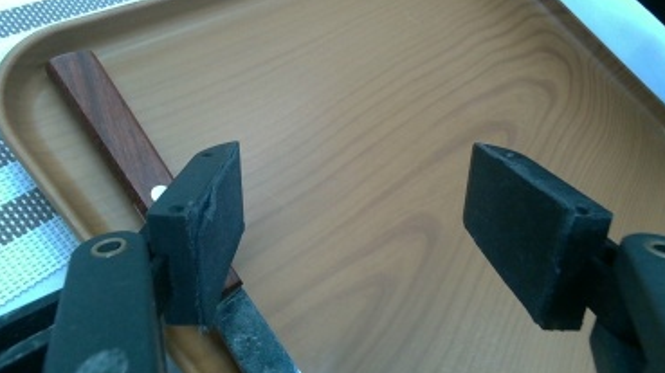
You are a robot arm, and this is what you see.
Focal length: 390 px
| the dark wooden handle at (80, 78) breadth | 0.6 in. |
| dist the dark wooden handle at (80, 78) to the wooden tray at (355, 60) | 5.0 in. |
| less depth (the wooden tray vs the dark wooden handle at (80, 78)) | The dark wooden handle. |
